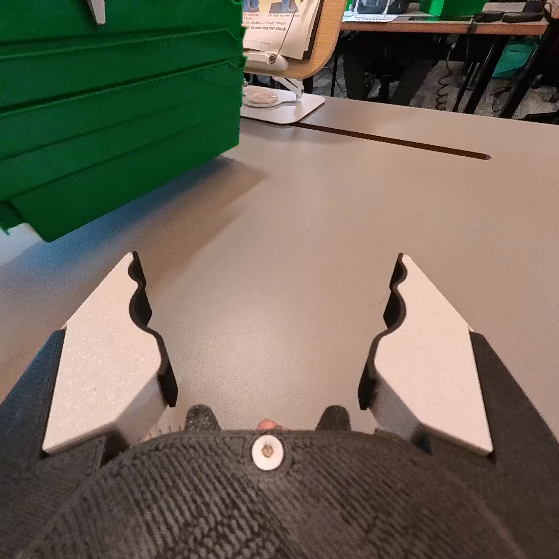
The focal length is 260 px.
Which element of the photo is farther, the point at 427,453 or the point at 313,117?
the point at 313,117

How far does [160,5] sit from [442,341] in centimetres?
31.1

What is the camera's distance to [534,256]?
0.858 ft

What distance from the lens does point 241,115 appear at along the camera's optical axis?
492 millimetres

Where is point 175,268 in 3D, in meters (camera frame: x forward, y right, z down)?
(0.252, -0.102, -0.012)

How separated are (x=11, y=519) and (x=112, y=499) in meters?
0.02

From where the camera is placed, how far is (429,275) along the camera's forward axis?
24.7 cm

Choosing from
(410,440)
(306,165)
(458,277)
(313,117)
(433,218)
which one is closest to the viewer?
(410,440)

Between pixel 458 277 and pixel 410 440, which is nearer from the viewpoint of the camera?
pixel 410 440

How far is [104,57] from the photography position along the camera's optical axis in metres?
0.19

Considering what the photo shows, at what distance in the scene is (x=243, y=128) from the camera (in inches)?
18.33

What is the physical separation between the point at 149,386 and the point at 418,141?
1.637 feet

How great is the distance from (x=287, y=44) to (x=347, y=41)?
1493mm

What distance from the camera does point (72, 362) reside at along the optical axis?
0.227 feet

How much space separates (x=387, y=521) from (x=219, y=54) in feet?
1.20

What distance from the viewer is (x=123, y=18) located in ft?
0.62

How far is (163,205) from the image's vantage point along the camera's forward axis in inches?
12.50

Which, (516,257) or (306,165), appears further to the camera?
(306,165)

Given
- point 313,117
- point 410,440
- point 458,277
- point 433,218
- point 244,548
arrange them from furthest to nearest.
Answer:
point 313,117, point 433,218, point 458,277, point 410,440, point 244,548

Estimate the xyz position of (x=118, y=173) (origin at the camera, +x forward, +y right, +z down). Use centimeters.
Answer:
(24.7, -15.9, -10.5)

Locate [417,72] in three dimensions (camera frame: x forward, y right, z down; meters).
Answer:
(1.404, 0.739, -1.118)

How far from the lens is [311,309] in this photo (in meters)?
0.22

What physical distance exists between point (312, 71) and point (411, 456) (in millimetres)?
456
